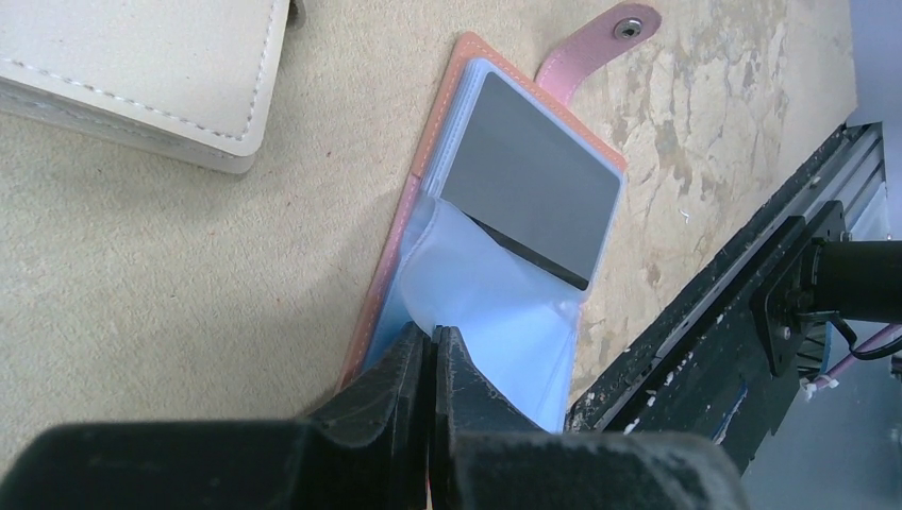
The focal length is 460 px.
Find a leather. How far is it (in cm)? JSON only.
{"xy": [590, 48], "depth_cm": 18.9}
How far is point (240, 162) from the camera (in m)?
0.120
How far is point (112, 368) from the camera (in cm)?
10.8
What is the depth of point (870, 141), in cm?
52.1
